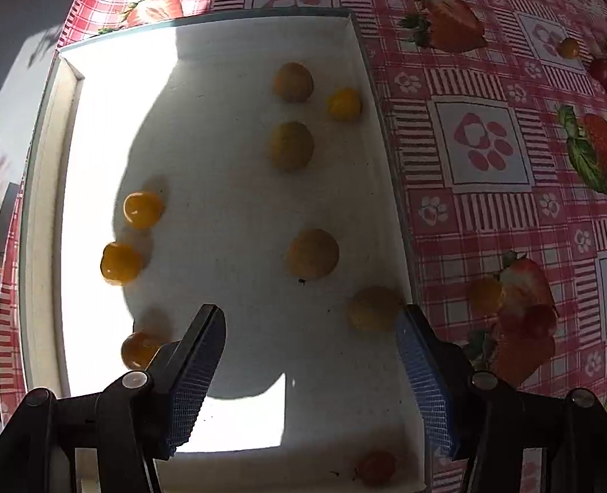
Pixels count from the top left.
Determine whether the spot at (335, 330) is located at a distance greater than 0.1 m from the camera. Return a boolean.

True

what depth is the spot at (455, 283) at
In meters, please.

Approx. 0.193 m.

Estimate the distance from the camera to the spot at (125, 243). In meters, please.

Approx. 0.183 m.

